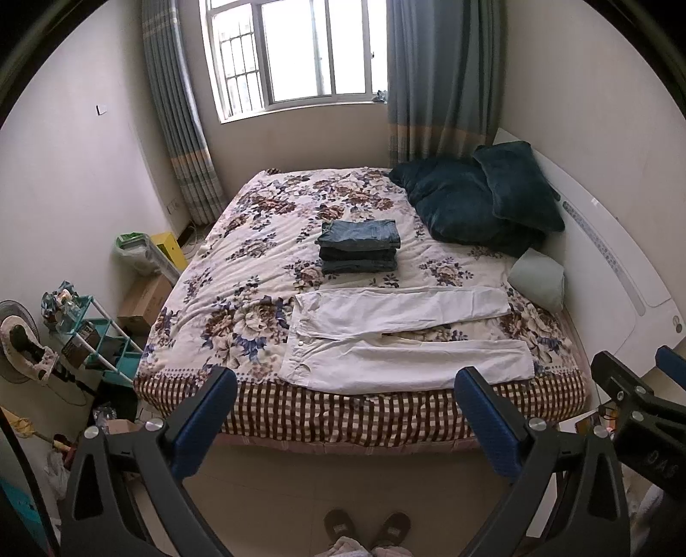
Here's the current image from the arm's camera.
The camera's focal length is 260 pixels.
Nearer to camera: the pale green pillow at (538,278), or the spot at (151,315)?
In the depth comparison of the pale green pillow at (538,278) and the spot at (151,315), the closer one is the pale green pillow at (538,278).
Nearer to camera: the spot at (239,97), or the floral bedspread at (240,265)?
In the depth comparison of the spot at (239,97) and the floral bedspread at (240,265), the closer one is the floral bedspread at (240,265).
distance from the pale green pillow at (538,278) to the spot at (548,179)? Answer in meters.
The spot at (548,179) lies at a distance from the pale green pillow at (538,278) of about 0.664 meters.
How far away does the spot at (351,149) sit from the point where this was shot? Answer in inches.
The spot at (351,149) is at a depth of 71.5 inches.
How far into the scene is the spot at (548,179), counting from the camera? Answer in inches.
The range from the camera to the spot at (548,179) is 40.1 inches.
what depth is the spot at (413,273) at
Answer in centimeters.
The camera is separated from the spot at (413,273) by 101.2 centimeters.
